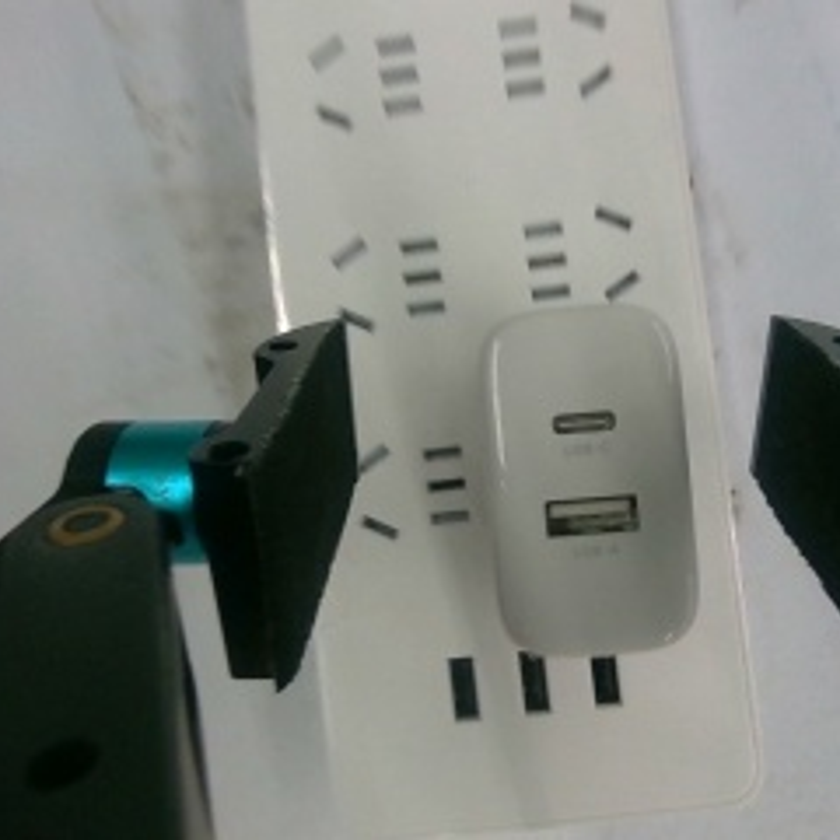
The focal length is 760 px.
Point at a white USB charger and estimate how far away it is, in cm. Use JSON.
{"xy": [589, 477], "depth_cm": 14.6}
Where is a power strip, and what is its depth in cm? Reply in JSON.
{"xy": [456, 211], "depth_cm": 15.1}
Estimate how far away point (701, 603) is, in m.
0.144
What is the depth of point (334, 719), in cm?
14.8
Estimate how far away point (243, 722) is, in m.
0.179
